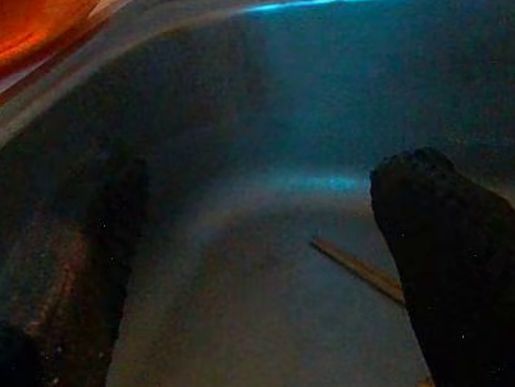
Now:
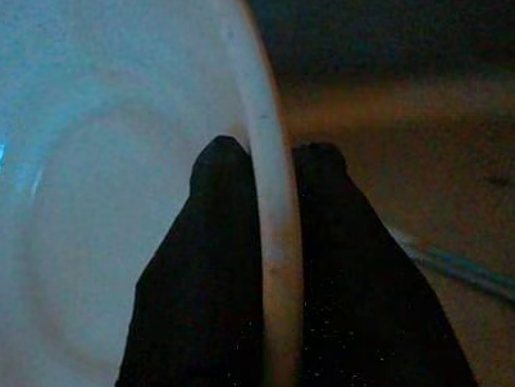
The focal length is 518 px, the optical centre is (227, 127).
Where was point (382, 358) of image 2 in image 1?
on the gripper
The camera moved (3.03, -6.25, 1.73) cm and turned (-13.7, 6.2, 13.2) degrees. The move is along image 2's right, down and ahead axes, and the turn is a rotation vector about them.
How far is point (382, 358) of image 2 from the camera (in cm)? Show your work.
Match in image 1: it moves with the camera, so can't triangulate
Depth by eye ≈ 5.7 cm
